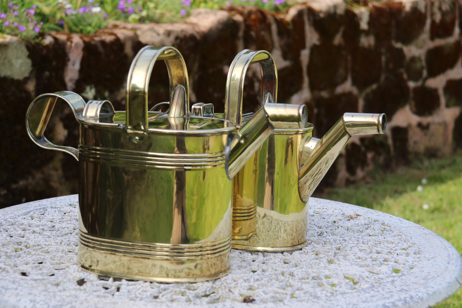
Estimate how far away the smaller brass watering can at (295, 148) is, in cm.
215.6
